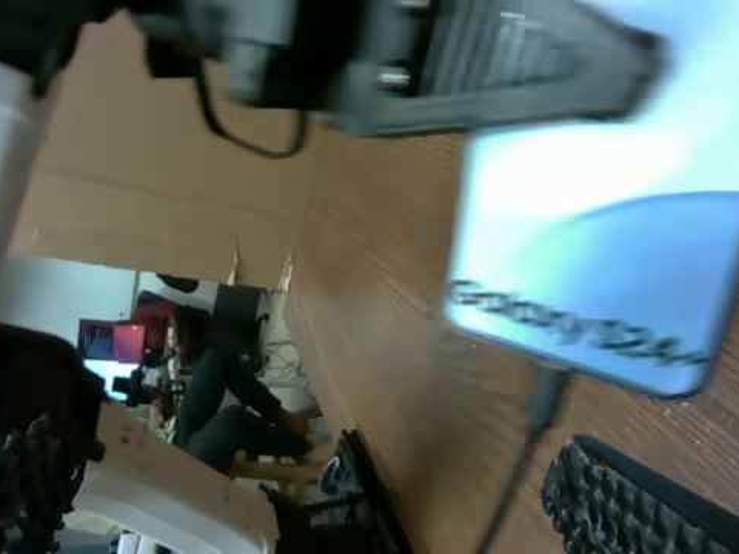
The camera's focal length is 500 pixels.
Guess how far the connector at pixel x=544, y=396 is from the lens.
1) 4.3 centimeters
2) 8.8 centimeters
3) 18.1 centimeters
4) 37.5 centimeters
4

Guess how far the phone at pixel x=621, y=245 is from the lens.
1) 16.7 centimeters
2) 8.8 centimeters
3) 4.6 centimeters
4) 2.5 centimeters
2

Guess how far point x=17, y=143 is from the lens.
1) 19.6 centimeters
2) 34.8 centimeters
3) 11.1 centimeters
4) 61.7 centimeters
1

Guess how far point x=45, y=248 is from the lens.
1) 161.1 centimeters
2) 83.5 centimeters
2

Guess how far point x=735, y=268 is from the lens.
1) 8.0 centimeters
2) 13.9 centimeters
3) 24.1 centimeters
1

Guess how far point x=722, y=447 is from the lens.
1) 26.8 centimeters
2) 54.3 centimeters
1

